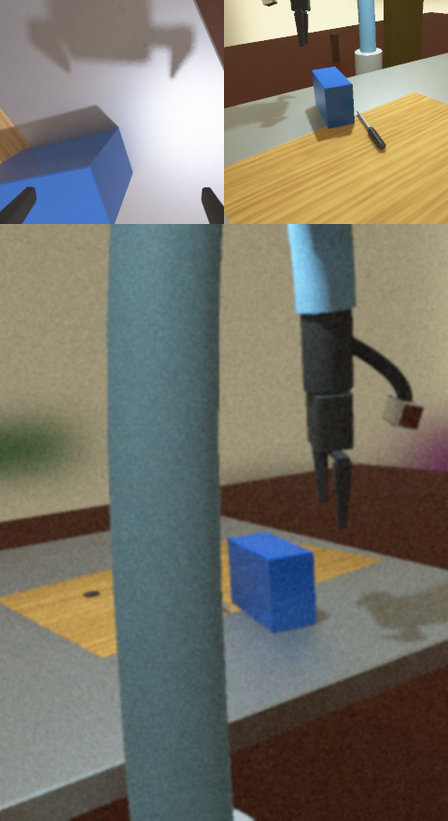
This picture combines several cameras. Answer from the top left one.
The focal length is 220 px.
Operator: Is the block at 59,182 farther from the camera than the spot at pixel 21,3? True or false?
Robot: False
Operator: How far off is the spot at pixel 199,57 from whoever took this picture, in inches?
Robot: I'd estimate 7 in.
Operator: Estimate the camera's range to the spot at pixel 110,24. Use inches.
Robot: 8 in.
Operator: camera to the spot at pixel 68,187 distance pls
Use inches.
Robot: About 6 in.
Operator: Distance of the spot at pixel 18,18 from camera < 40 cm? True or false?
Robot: True
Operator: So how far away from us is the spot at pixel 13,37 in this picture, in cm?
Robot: Maybe 23 cm.
